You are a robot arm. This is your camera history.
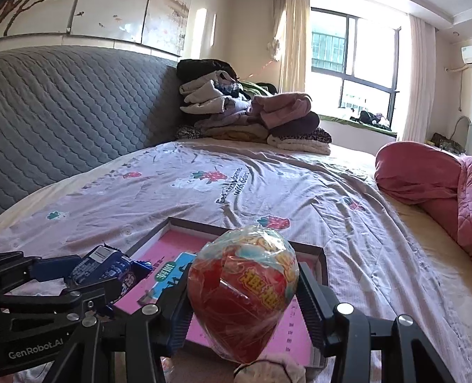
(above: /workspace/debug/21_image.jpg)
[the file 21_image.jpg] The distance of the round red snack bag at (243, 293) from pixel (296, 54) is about 281.0 centimeters.
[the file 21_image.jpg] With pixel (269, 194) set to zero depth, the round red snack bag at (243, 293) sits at -51.9 centimeters.
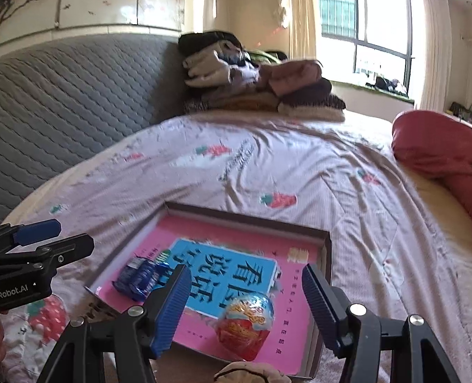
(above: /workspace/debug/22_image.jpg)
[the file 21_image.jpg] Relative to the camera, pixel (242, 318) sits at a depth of 7.6 centimeters.
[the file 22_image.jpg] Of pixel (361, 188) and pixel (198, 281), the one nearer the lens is pixel (198, 281).
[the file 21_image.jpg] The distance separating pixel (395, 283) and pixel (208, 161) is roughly 71.1 centimeters.
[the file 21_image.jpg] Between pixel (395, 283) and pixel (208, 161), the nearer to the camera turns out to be pixel (395, 283).
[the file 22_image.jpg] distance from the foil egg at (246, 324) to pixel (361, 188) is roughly 41.8 centimeters
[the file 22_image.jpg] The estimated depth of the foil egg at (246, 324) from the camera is 17.1 centimeters.
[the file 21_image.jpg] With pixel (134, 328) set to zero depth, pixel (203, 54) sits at 199.0 centimeters.
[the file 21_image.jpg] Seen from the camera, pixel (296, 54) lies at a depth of 217.3 centimeters.
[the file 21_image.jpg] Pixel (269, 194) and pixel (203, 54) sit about 217.7 centimeters from each other.
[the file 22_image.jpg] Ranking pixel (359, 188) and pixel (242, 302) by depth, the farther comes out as pixel (359, 188).
